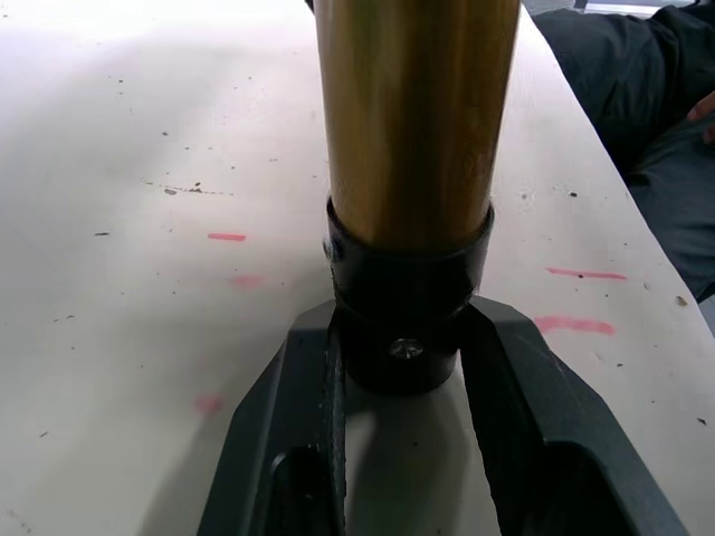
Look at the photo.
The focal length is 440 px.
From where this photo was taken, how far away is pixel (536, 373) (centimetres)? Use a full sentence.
Relative to the camera, pixel (536, 373) sits at a depth of 6.5 cm.
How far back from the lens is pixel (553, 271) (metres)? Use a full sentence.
From the lens, pixel (553, 271) is about 0.128 m away.
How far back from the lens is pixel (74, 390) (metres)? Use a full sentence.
The estimated depth of pixel (74, 390) from the camera is 0.092 m.
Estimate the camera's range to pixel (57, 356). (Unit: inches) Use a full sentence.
The estimated depth of pixel (57, 356) from the camera is 3.8 in.
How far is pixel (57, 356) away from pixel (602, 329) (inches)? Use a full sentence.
A string stretched from pixel (57, 356) to pixel (602, 329) would measure 5.2 in.
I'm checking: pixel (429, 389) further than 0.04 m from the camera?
yes
